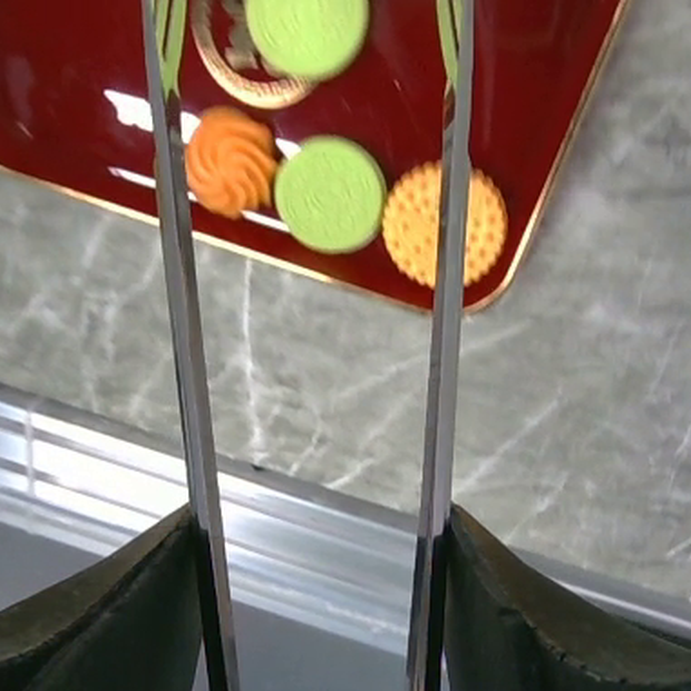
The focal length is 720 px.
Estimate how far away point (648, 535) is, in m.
0.345
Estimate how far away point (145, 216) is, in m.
0.299
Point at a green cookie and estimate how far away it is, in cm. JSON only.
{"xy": [307, 28], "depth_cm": 25.2}
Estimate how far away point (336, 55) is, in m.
0.255
